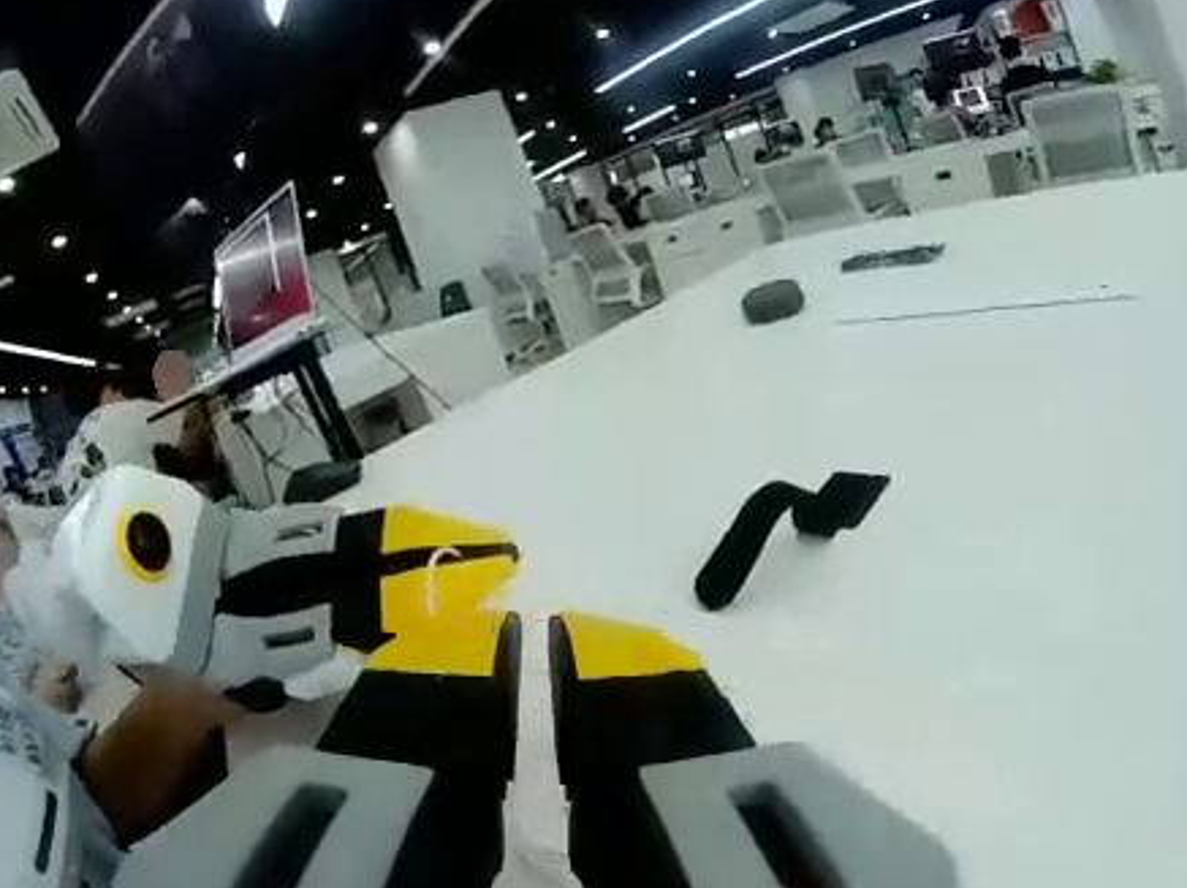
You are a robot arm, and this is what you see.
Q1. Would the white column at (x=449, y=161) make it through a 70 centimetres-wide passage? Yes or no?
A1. No

